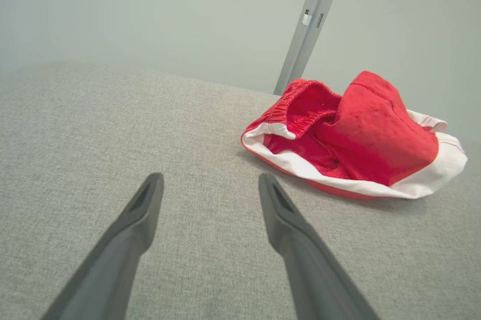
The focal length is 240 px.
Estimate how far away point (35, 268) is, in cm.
14.4
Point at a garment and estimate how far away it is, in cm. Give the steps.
Location: (367, 149)
Opposite edges: (283, 93), (435, 190)
Size in the image = √((435 − 283)² + (190 − 93)²) = 180 px
Actual size ≈ 16.6 cm
Distance = focal length × actual size ÷ size in the image = 240 × 16.6 ÷ 180 = 22.1 cm
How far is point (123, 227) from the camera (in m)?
0.078
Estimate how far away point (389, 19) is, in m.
0.569
